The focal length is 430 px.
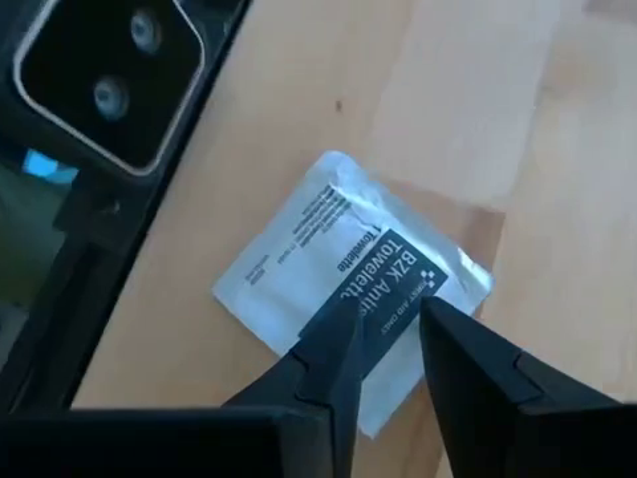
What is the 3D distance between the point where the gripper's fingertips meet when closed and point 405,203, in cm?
2.8

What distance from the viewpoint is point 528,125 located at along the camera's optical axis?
0.109m

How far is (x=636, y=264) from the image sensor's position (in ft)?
0.328

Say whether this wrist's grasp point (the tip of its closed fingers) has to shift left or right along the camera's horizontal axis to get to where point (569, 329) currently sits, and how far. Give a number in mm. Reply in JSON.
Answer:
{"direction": "right", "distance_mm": 41}

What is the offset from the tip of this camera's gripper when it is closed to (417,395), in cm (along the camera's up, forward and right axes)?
(-1.8, -0.8, 0.3)

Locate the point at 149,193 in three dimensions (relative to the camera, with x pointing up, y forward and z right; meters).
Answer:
(0.012, 0.116, -0.044)

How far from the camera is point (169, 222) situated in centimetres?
11.5

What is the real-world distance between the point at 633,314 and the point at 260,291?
3.64 inches

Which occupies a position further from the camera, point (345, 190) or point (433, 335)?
point (345, 190)

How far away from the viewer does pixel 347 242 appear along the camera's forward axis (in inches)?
4.24

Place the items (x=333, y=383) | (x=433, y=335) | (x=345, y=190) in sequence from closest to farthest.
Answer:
(x=333, y=383) < (x=433, y=335) < (x=345, y=190)

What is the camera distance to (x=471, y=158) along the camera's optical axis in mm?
109

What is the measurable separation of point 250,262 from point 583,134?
0.092 m

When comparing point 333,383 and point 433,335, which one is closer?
point 333,383

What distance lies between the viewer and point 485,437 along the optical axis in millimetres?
65

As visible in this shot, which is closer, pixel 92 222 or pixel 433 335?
pixel 433 335

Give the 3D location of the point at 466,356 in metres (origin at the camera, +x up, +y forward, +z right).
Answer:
(-0.020, 0.072, 0.025)

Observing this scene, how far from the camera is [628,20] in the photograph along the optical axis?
0.362ft

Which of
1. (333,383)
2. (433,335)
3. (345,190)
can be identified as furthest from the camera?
(345,190)

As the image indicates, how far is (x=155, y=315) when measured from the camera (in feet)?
0.366

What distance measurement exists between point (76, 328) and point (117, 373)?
1.6cm

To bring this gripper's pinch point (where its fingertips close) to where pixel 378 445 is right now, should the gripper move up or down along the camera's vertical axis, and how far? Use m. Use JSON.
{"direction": "down", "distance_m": 0.029}

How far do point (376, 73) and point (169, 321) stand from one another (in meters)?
0.084

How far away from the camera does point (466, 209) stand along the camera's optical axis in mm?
107

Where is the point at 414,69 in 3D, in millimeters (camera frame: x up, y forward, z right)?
(46, 115, 26)

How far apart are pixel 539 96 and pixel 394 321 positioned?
71mm

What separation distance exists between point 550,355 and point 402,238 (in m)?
0.045
